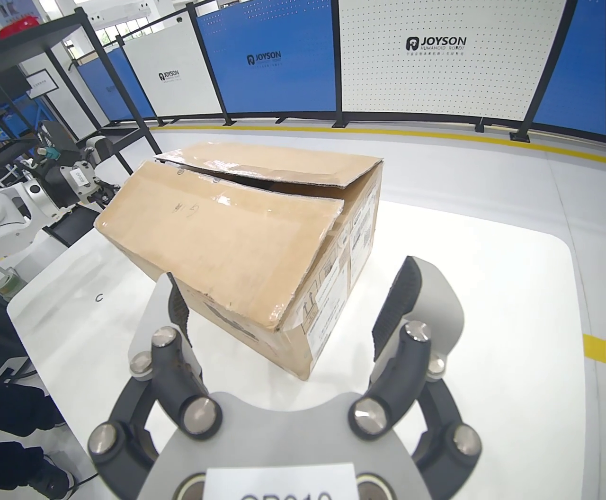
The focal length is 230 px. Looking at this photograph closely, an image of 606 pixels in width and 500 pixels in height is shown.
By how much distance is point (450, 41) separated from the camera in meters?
1.471

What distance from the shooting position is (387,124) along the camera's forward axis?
208.3cm

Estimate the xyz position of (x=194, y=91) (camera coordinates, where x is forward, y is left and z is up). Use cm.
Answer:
(266.5, 127.6, 188.1)

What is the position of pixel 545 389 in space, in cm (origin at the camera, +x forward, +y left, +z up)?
(23.2, -27.3, -15.8)

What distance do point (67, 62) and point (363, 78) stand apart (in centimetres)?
353.5

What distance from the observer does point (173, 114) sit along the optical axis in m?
3.093

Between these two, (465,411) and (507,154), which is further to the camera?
(507,154)

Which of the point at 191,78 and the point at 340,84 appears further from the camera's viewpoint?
the point at 191,78

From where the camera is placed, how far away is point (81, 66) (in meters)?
2.642

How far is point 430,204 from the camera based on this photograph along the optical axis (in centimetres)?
136.0

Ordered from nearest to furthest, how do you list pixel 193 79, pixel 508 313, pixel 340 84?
1. pixel 508 313
2. pixel 340 84
3. pixel 193 79

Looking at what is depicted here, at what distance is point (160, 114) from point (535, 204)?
425.0 cm

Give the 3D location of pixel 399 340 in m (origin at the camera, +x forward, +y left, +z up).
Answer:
(0.075, -0.032, -0.031)

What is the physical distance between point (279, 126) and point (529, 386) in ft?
8.892

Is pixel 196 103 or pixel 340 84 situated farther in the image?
pixel 196 103

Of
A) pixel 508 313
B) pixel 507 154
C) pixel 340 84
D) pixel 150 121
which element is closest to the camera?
pixel 508 313

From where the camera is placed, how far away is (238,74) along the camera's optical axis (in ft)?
7.561

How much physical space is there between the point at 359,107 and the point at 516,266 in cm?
218.6

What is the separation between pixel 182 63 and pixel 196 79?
0.663 feet

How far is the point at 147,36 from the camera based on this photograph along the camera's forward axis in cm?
233.5

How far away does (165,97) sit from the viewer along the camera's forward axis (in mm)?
2912

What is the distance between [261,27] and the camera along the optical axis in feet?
6.221

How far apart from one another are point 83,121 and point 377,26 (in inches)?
142.70
